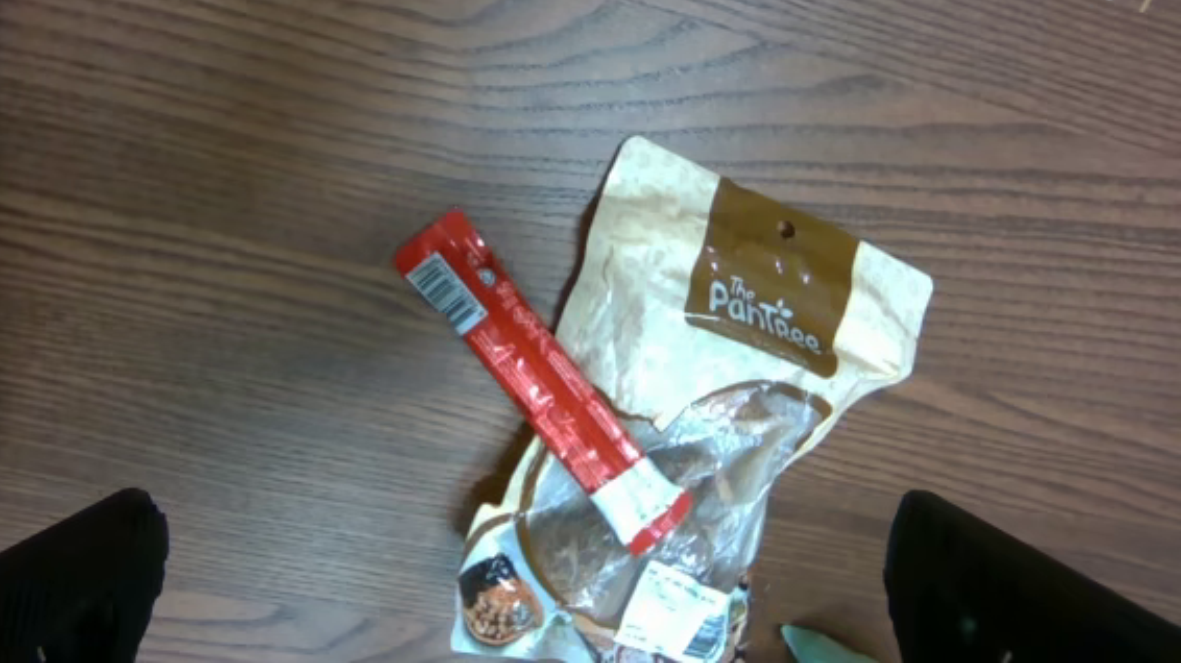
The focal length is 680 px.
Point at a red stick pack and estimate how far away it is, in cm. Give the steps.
Location: (451, 267)
Edge pixels: (423, 232), (667, 531)
Size in the image = sqrt((667 - 423)**2 + (531 - 232)**2) = 386 px
Actual size ~ 15.5 cm
Distance = focal length * actual size / size in the image = 680 * 15.5 / 386 = 27.3 cm
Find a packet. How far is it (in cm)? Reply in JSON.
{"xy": [743, 317], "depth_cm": 26.1}
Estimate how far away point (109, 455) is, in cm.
27.3
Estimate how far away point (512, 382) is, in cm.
26.8
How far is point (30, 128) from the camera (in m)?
0.242
